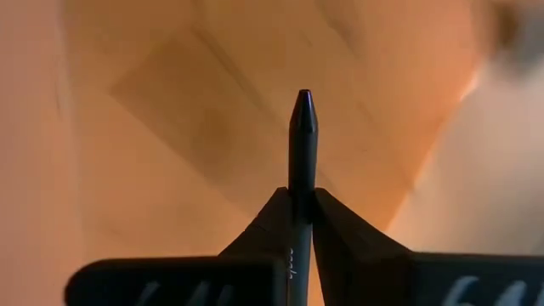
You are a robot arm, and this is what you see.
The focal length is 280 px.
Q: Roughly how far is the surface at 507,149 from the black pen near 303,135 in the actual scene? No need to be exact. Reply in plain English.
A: Between the surface at 507,149 and the black pen near 303,135, the distance is 6 inches.
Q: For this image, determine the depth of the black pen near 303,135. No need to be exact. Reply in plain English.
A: The black pen near 303,135 appears at a camera distance of 4 inches.
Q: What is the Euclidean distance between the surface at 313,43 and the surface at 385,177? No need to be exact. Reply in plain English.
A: Taking depth into account, the surface at 313,43 and the surface at 385,177 are 3 inches apart.
